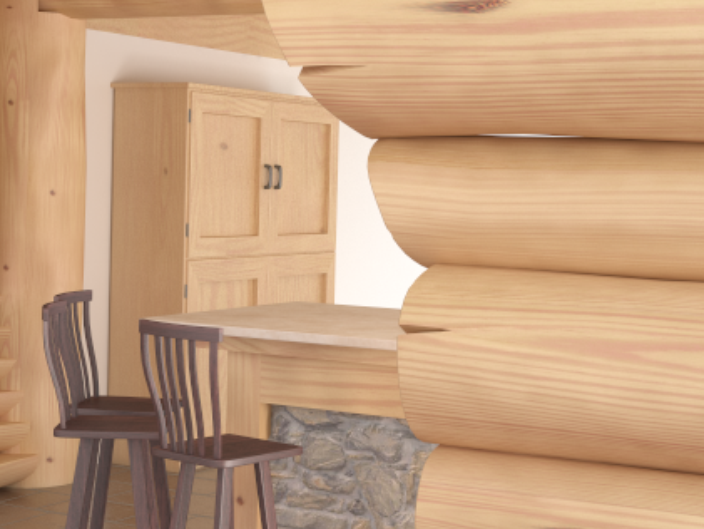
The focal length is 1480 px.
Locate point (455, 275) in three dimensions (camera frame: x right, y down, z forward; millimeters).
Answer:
(260, 27, 3700)

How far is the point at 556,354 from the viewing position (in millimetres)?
3436

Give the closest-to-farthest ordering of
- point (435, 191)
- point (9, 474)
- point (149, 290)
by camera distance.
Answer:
point (435, 191) → point (9, 474) → point (149, 290)

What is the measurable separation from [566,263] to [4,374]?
574 centimetres

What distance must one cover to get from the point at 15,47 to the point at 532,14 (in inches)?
228

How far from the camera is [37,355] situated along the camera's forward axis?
28.7 feet

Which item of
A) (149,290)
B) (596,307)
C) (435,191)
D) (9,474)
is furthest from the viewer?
(149,290)

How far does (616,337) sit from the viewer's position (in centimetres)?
338

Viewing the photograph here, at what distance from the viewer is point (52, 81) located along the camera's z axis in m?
8.68

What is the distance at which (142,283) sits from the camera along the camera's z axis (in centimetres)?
935

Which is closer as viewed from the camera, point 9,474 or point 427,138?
point 427,138

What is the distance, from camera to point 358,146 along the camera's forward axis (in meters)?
12.1

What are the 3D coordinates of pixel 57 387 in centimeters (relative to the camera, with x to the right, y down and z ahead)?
(-112, 47, 573)

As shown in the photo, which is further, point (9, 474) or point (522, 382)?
point (9, 474)

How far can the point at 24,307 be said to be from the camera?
8.72 metres

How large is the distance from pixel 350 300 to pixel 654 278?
8639 millimetres

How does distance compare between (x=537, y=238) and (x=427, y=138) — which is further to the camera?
(x=427, y=138)

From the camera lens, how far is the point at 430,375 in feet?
11.8

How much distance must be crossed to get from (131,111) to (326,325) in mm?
3846

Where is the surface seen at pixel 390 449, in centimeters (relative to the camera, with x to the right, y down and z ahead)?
(15, 71, 567)

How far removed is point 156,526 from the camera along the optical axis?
604 centimetres

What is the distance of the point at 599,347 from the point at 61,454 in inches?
235

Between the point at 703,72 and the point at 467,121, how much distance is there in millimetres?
630
